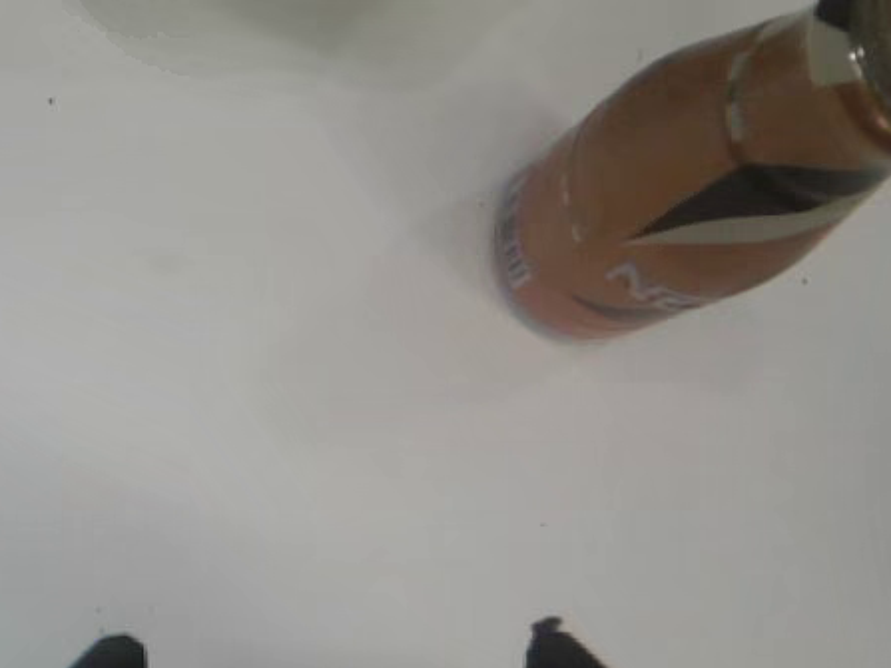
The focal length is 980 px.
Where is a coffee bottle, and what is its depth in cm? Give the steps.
Pixel: (676, 222)
Opposite edges: (692, 44), (774, 275)
Span in pixels = √((774 - 692)² + (275 - 44)²) = 245 px
Real span ≈ 5.1 cm
Depth = focal length × real span / span in pixels = 980 × 5.1 / 245 = 20.4 cm
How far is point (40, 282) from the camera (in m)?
0.265
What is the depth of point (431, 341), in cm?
28.4
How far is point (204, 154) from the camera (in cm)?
27.5
